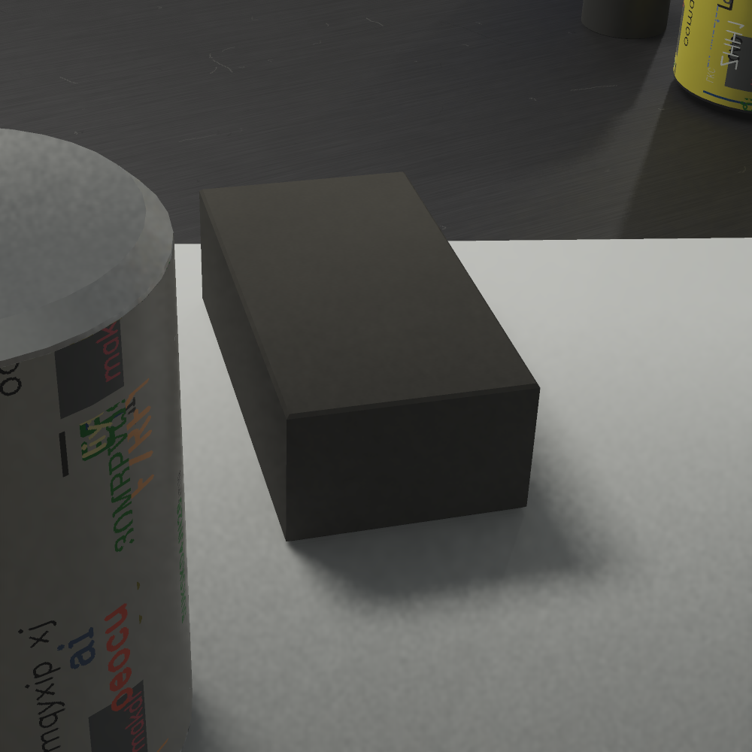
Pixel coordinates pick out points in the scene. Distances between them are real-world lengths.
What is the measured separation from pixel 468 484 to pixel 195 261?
0.136m

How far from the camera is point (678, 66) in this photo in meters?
0.593

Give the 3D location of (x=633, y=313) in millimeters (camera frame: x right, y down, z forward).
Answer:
(72, -17, 434)

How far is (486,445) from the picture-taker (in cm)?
34.5

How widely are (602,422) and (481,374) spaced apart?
5.9 cm

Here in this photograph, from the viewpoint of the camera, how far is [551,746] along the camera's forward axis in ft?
0.979

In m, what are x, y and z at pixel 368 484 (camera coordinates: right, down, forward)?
(-0.002, 0.024, 0.342)

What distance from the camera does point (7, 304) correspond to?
0.709ft

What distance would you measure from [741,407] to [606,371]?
0.118 ft

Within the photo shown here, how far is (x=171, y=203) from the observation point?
0.507 metres

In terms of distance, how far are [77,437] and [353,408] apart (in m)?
0.111

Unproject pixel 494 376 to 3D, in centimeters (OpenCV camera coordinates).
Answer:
(2.6, 0.0, 34.2)

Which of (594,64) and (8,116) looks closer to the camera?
(8,116)

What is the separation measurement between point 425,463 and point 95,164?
0.119 meters

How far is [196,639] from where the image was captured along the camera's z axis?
1.048ft

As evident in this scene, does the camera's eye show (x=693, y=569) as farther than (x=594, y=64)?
No

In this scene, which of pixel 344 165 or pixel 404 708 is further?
pixel 344 165

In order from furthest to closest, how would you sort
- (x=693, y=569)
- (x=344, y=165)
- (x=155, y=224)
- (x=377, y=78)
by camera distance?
1. (x=377, y=78)
2. (x=344, y=165)
3. (x=693, y=569)
4. (x=155, y=224)

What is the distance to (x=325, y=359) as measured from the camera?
1.132ft

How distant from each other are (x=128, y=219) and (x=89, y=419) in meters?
0.033

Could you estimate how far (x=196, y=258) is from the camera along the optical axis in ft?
1.479

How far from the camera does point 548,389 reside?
15.77 inches

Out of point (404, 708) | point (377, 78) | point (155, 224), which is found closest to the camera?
point (155, 224)
